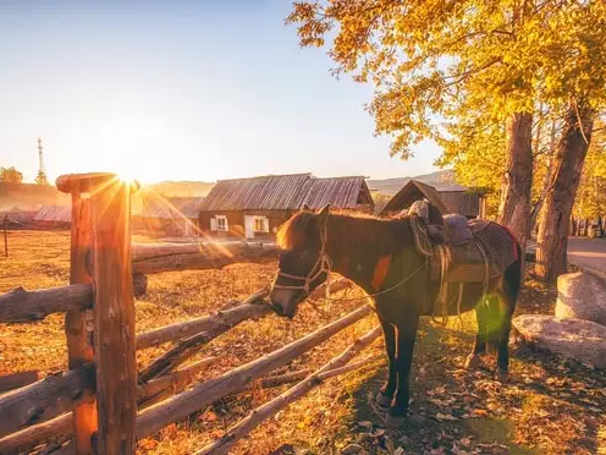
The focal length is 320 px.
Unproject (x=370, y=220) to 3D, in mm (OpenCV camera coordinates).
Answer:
(773, -75, 3676)

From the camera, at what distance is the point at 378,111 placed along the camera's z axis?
953 cm

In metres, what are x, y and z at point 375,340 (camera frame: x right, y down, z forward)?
(1.46, 2.27, 6.48)

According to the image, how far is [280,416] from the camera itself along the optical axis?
4410mm

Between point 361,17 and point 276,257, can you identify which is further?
point 361,17

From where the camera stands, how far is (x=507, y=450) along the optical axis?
3.35 m

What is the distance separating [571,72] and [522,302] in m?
5.75

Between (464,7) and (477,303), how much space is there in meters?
6.50

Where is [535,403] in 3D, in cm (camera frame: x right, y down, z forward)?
(299, 225, 410)

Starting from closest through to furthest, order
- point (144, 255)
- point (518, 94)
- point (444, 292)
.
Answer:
point (144, 255) < point (444, 292) < point (518, 94)

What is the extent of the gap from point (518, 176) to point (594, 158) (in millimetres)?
12779

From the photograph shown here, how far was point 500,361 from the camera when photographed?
191 inches

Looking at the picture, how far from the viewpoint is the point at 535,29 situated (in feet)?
17.4

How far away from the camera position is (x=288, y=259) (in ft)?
11.0

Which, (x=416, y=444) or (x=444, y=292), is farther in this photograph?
(x=444, y=292)

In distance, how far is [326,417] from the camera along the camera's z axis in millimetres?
4048

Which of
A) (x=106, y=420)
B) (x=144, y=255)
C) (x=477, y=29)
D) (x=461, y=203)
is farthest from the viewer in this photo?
(x=461, y=203)

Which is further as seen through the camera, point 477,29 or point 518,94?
point 477,29

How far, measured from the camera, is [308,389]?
4.42 m

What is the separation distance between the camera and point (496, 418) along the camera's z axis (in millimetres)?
3870

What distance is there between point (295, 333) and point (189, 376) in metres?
3.56

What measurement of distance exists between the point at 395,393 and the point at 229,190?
3036cm

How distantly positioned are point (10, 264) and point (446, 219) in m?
21.1
